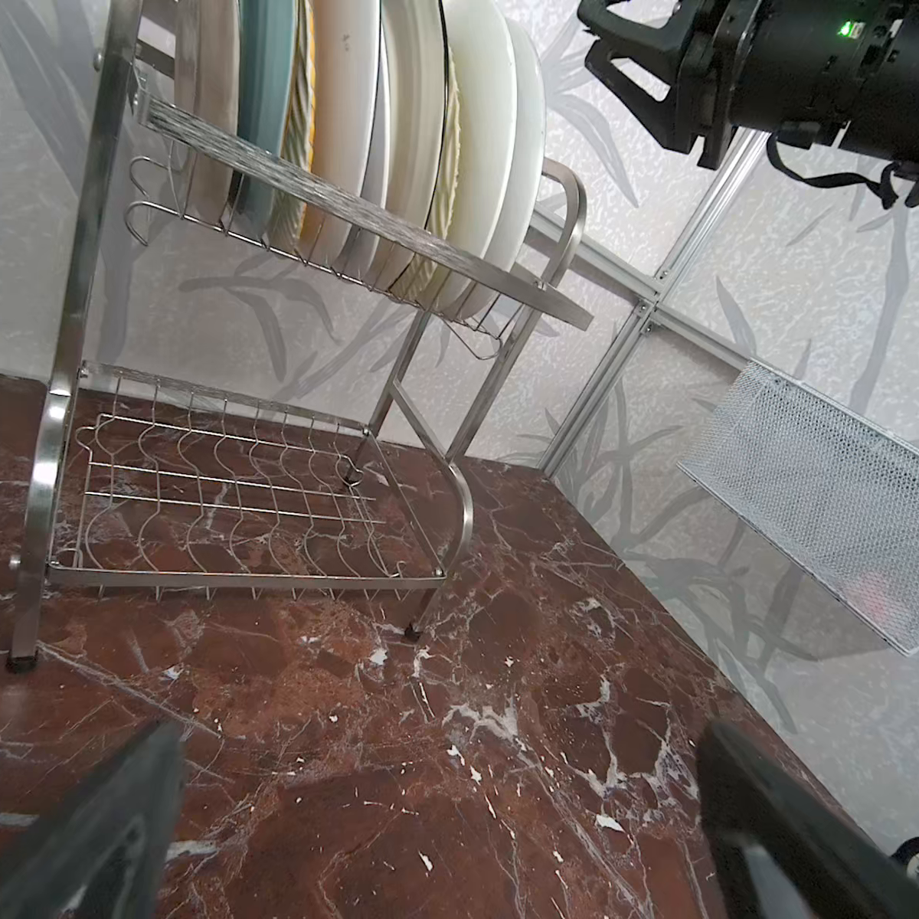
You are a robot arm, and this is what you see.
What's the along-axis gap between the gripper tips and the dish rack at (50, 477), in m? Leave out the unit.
0.193
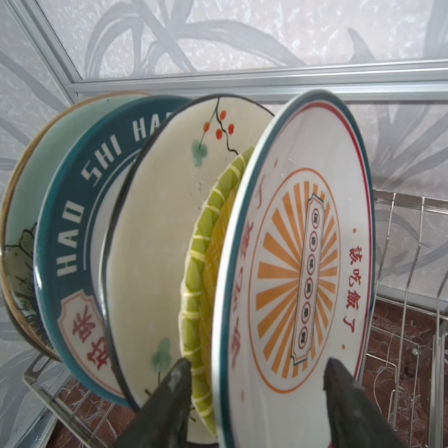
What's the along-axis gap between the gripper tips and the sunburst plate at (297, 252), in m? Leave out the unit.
0.057
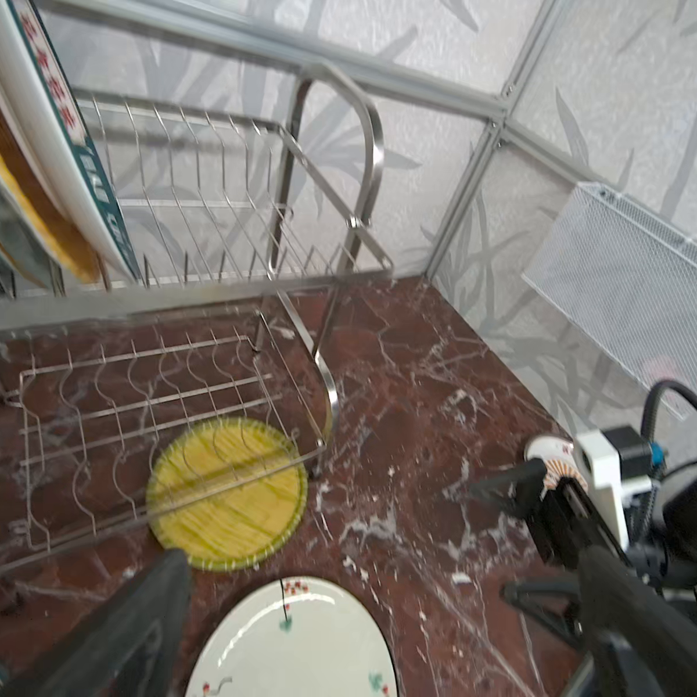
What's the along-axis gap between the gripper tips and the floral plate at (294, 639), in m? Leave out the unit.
0.173
